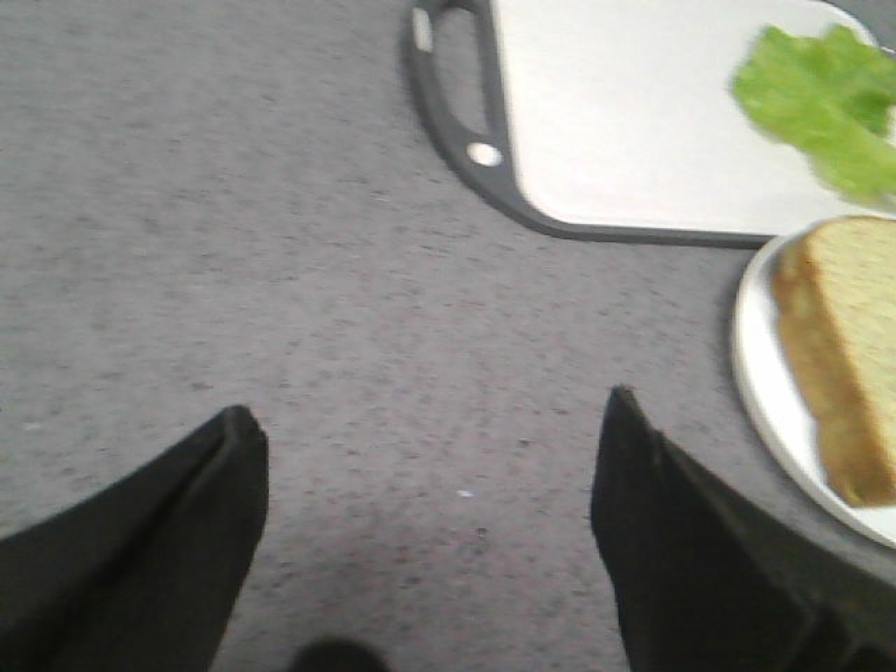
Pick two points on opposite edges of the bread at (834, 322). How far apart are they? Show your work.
Real span ~ 13.7 cm
Opposite edges: (834, 219), (834, 490)
Apparent span = 490 - 219 = 271 px
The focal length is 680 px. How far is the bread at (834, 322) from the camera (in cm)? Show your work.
Depth = focal length * real span / apparent span = 680 * 13.7 / 271 = 34.4 cm
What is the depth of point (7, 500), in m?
0.238
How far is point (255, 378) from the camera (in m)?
0.280
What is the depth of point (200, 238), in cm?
30.9
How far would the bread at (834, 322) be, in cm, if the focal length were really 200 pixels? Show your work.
Depth = focal length * real span / apparent span = 200 * 13.7 / 271 = 10.1 cm
